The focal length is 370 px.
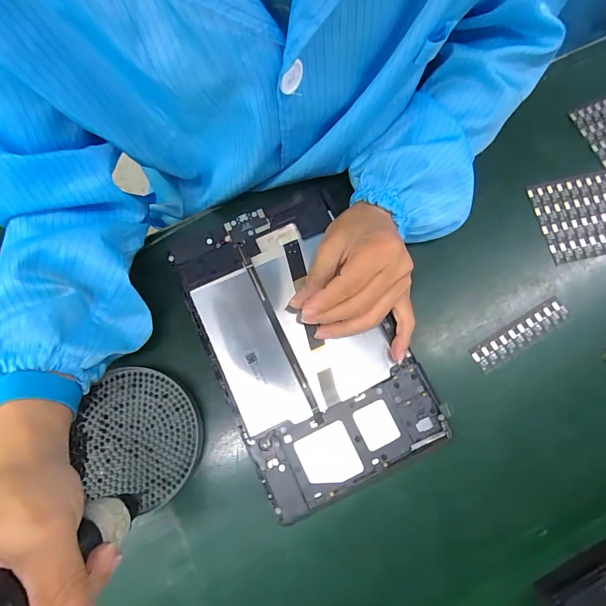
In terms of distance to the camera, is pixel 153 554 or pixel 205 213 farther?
pixel 205 213

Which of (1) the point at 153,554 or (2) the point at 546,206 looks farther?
(2) the point at 546,206

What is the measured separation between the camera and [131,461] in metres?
0.299

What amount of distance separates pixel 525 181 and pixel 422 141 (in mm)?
146

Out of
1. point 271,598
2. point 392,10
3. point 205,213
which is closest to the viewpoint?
point 392,10

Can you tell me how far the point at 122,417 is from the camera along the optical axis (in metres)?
0.308

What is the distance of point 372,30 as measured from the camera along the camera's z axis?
0.823ft

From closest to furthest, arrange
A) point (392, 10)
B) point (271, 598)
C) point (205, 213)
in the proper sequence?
point (392, 10) → point (271, 598) → point (205, 213)

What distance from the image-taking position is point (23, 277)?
25.1 cm

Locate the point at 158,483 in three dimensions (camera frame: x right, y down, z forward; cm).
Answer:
(-11.8, 14.7, 29.6)

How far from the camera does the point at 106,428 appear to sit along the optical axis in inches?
12.04

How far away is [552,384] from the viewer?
330 mm

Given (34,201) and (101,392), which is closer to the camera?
(34,201)

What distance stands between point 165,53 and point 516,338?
0.347 metres

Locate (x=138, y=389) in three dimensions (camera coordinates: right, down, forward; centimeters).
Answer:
(-14.3, 7.5, 31.4)

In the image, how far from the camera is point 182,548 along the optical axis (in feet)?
0.946

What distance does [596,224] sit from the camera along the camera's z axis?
367mm

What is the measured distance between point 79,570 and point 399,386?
232 mm

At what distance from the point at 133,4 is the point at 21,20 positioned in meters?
0.065

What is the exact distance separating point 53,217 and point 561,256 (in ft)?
1.477

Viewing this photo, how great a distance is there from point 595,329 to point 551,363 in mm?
54

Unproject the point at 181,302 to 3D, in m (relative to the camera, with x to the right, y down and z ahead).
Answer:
(-0.116, 0.000, 0.349)

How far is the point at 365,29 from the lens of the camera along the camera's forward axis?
0.251 meters
